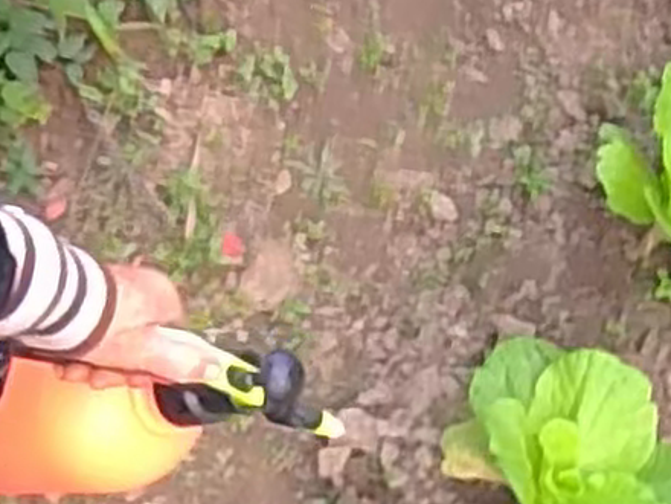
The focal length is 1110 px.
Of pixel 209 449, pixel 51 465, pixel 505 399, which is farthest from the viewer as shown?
pixel 209 449

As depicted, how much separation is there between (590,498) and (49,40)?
2.232 feet

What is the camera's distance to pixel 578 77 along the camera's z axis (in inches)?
45.44

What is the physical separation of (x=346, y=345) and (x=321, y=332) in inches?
1.27

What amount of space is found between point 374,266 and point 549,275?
0.191m

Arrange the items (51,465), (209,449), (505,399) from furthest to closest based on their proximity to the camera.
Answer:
(209,449)
(505,399)
(51,465)

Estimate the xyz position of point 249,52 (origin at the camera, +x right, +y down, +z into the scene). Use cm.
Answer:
(-9.2, -21.2, 118.7)

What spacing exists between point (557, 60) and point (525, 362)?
0.383 m

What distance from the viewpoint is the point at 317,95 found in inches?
46.82

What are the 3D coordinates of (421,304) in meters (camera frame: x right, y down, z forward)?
(0.086, 0.053, 1.105)

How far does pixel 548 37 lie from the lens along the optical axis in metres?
1.181

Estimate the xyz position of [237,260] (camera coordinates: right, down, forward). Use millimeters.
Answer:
(-100, 9, 1127)

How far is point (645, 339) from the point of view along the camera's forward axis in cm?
99.4

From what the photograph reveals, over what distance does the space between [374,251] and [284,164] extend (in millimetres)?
134

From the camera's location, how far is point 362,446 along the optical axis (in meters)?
1.031

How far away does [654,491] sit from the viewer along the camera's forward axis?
34.56 inches

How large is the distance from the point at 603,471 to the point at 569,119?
398mm

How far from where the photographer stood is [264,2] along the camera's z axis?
120.0cm

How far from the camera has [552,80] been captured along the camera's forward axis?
3.822 ft

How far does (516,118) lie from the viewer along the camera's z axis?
3.812ft

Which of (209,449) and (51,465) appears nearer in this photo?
(51,465)

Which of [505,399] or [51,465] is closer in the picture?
[51,465]
